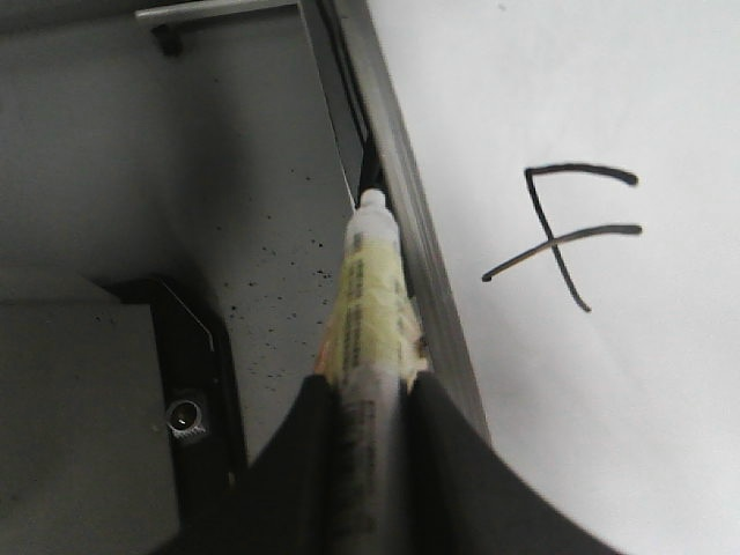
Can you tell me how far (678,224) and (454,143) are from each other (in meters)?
0.107

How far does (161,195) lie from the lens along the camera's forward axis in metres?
1.162

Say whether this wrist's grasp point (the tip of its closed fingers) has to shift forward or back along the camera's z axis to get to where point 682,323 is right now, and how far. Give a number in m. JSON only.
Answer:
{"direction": "forward", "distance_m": 0.093}

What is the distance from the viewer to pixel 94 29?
4.026ft

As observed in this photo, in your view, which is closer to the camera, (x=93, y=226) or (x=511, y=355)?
(x=511, y=355)

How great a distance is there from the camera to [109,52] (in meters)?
1.220

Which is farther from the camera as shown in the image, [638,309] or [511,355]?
[511,355]

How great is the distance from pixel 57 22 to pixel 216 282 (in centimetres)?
65.8

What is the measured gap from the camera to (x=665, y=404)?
0.214m

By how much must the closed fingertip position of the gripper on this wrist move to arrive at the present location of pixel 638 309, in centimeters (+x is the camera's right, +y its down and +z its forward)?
(10.1, -1.5, 10.3)

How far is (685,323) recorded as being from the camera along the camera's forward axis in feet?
0.687

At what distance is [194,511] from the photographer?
877 mm

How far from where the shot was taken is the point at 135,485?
733mm

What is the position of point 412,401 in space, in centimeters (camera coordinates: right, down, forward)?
(0.7, 2.5, 10.3)

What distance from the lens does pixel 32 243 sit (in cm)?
111.8

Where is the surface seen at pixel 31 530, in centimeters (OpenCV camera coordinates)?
(-33.1, 25.5, 54.9)

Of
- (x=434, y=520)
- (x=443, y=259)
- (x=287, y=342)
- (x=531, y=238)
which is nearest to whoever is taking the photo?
(x=434, y=520)

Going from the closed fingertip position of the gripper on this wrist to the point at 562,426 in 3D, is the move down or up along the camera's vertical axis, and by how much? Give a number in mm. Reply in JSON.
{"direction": "down", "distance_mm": 36}

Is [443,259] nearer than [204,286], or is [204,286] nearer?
[443,259]

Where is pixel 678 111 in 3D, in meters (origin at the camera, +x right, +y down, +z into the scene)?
(0.111, -0.057, 0.210)

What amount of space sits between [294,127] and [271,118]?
2.10 inches

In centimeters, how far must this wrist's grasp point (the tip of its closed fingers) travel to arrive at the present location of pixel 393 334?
1.8

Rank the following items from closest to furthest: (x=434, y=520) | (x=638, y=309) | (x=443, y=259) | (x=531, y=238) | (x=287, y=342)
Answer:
(x=434, y=520), (x=638, y=309), (x=531, y=238), (x=443, y=259), (x=287, y=342)

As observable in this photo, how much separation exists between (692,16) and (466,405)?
0.603ft

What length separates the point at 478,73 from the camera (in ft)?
0.875

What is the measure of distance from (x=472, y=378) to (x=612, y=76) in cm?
14.4

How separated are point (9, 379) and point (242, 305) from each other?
56.0 centimetres
